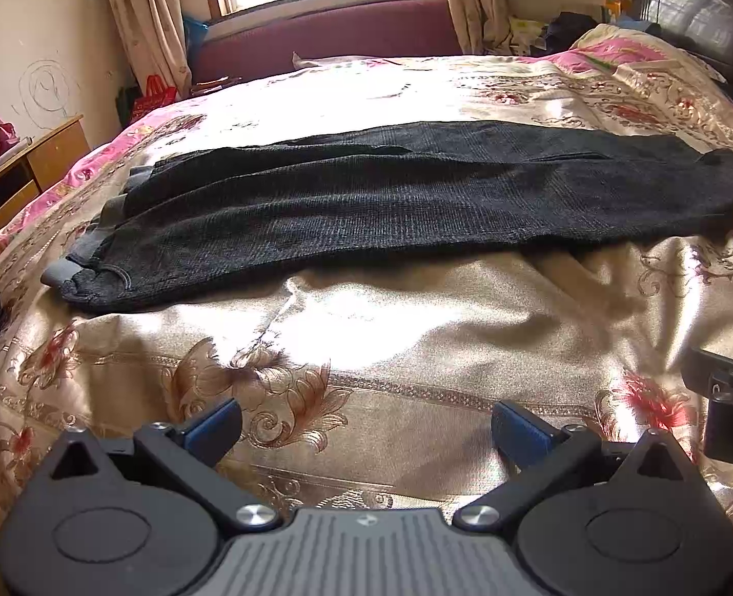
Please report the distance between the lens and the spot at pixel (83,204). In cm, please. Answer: 45.7
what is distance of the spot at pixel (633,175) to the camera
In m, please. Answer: 0.307
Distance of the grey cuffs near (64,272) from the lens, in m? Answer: 0.309
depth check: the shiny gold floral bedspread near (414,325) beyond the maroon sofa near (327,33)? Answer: no
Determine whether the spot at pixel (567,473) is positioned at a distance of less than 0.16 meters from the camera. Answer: yes
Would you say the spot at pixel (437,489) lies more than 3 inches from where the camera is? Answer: yes
